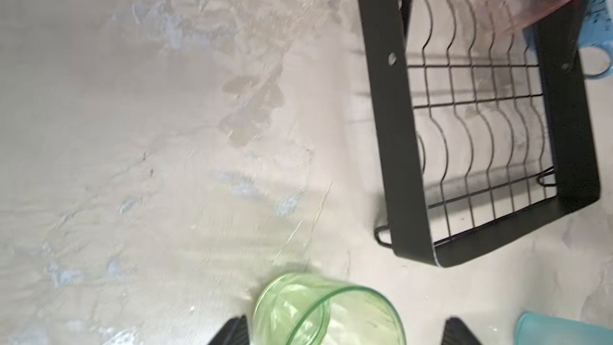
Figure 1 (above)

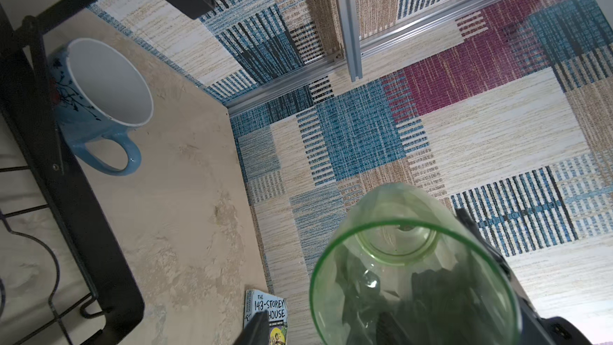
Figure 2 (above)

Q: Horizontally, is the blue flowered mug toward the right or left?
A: left
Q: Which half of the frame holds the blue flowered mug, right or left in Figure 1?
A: right
